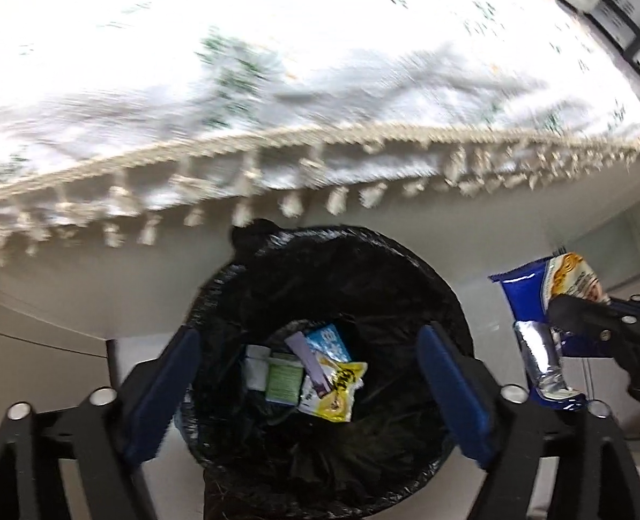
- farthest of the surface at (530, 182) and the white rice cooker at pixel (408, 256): not visible
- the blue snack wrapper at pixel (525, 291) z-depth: 142 mm
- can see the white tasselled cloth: Y
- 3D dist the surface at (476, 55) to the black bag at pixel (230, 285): 253 mm
